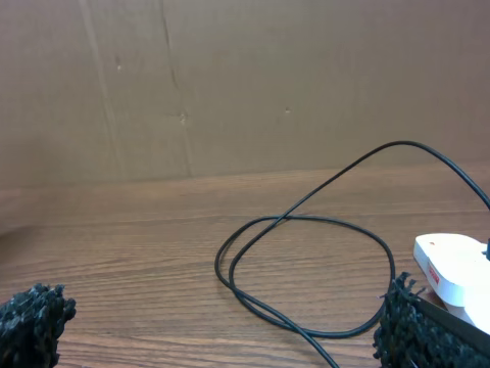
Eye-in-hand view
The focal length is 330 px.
On which side, left or right, of the fingers is the white adapter located at column 481, row 287?
Right.

Along the line the hand is pointing, how far ahead of the fingertips does the white adapter located at column 481, row 287 lie? In millimeters, please.
134 mm.

